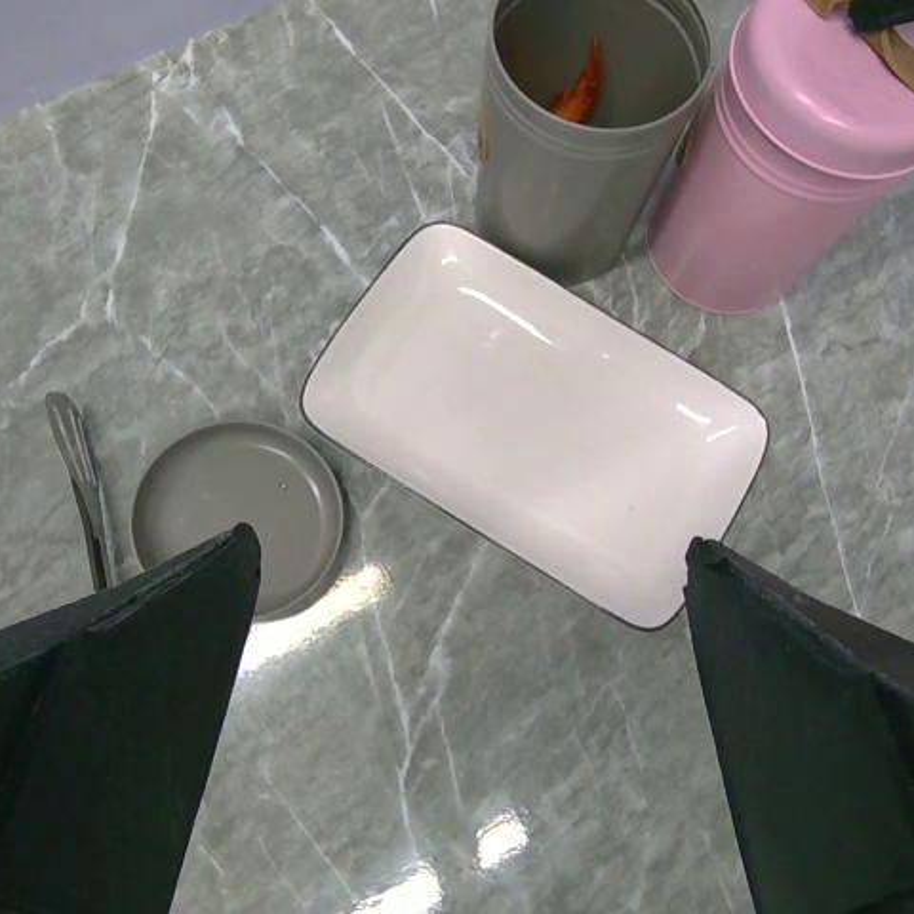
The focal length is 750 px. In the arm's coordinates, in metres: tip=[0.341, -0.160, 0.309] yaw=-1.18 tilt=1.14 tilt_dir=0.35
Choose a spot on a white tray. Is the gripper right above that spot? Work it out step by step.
White tray: pixel (532, 419)
Spot straight below the gripper: (448, 619)
Gap right in the image ≈ 0.047 m
Gap up in the image ≈ 0.118 m
Image right, in the arm's axes = (cos(yaw), sin(yaw)) = (cos(-1.18), sin(-1.18)) = (0.381, -0.925)
Image up, in the arm's axes = (-sin(yaw), cos(yaw)) = (0.925, 0.381)
Move = gap right × image right + gap up × image up = 0.047 × (0.381, -0.925) + 0.118 × (0.925, 0.381) = (0.127, 0.001) m
Goal = tip + move = (0.341, -0.160) + (0.127, 0.001) = (0.468, -0.159) m
Distance to move = √(0.127² + 0.001²) = 0.127 m
Lined up (within 0.02 m)? 0.127 ≥ 0.02, so no
